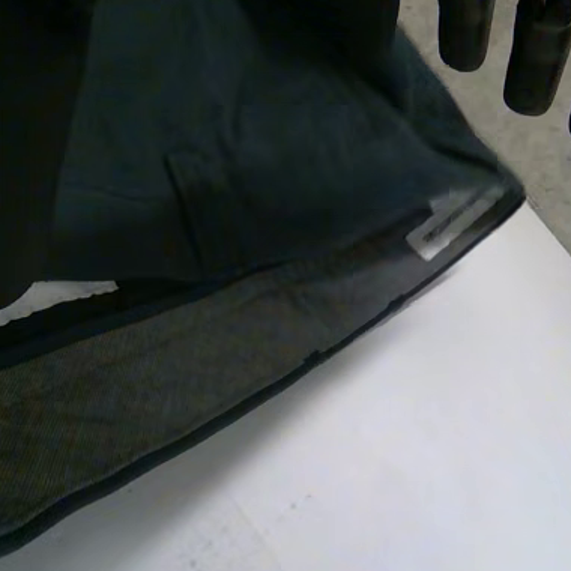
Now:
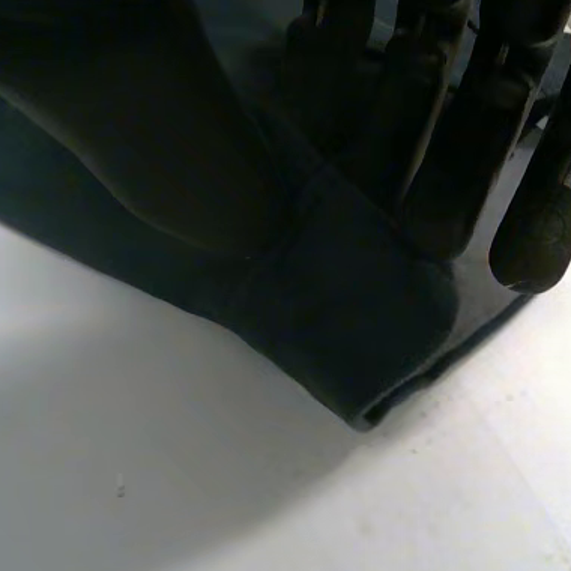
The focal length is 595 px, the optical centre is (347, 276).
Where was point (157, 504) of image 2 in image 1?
out of view
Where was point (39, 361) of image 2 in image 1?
out of view
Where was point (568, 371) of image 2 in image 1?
[359, 453]
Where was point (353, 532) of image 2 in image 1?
out of view
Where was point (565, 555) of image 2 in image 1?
out of view
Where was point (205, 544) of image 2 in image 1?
out of view
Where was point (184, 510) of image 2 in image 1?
out of view
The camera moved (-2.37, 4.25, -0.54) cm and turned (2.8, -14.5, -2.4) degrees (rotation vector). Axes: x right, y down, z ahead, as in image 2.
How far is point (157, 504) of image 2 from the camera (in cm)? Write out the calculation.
In image 1: out of view, so can't triangulate
Depth by eye ≈ 10.6 cm
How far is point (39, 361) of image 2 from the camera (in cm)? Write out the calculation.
In image 1: out of view, so can't triangulate
Depth by eye ≈ 11.0 cm
